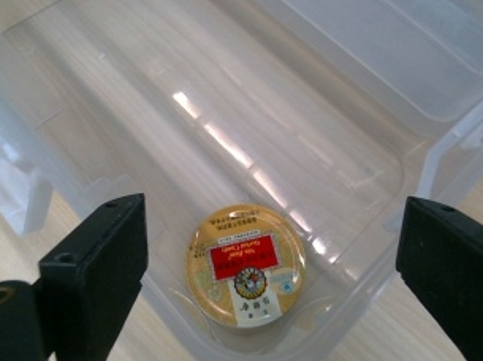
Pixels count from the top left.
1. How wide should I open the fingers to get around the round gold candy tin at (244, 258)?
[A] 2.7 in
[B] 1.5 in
A
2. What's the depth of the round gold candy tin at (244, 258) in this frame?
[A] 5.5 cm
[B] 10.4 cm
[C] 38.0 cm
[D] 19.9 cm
D
